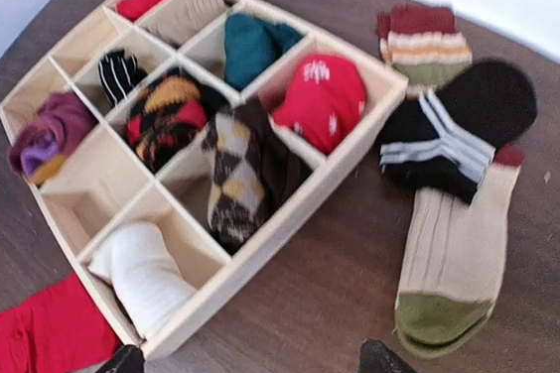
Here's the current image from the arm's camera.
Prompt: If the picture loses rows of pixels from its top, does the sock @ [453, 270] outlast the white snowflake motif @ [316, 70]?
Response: yes

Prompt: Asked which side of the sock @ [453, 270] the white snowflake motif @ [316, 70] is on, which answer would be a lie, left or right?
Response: right

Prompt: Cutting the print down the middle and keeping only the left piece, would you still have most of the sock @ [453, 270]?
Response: no

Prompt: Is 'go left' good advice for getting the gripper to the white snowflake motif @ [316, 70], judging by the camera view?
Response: no

